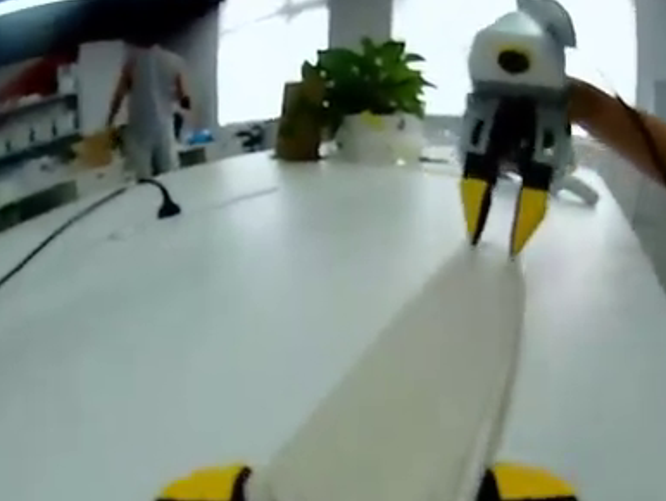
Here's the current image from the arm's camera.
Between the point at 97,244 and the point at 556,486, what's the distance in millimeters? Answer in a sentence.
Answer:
My estimate is 506 millimeters.
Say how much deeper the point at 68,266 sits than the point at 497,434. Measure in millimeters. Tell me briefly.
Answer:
213 millimeters.
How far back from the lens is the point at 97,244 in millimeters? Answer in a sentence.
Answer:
It's 404 millimeters away.
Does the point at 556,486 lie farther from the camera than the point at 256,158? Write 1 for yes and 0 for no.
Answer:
0
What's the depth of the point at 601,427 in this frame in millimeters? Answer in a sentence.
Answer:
The camera is 115 millimeters from the point at 601,427.
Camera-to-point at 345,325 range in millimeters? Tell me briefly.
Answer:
Looks like 208 millimeters.
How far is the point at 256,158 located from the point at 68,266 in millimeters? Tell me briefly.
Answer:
Estimated: 897 millimeters.
